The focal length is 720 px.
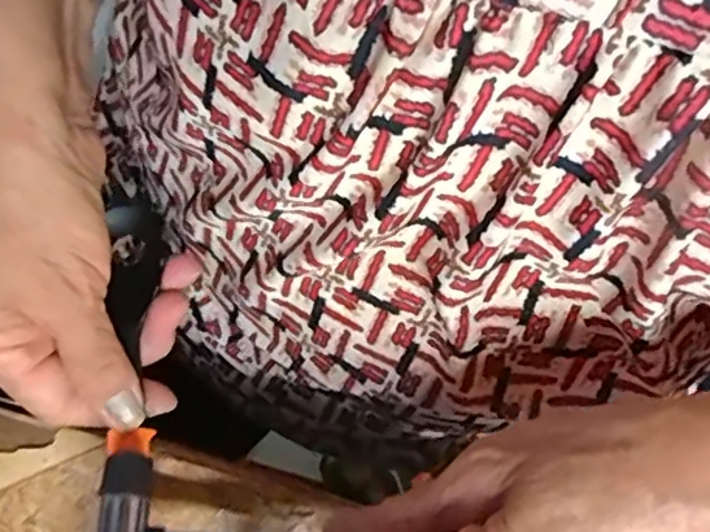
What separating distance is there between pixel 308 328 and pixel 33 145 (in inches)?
4.91

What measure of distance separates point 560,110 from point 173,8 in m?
0.113

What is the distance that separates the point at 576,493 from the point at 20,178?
0.619ft

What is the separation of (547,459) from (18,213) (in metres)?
0.175

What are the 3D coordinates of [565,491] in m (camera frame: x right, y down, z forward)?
(0.053, 0.058, 0.191)

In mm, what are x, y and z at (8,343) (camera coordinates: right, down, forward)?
(-120, 27, 235)

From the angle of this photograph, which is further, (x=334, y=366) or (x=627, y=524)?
(x=334, y=366)

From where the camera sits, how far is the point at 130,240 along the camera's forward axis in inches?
11.13

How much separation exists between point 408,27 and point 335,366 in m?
0.156

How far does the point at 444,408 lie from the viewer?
0.931ft

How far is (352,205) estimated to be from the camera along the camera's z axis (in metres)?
0.236

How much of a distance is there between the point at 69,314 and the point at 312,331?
9.8 cm

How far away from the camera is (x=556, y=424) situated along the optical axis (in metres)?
0.211

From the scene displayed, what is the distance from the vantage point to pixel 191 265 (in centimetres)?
28.4

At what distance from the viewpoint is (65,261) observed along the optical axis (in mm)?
230

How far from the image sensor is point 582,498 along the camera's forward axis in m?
0.189

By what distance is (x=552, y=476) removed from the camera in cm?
19.5

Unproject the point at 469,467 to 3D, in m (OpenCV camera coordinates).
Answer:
(0.032, 0.059, 0.212)

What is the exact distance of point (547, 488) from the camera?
19.3cm
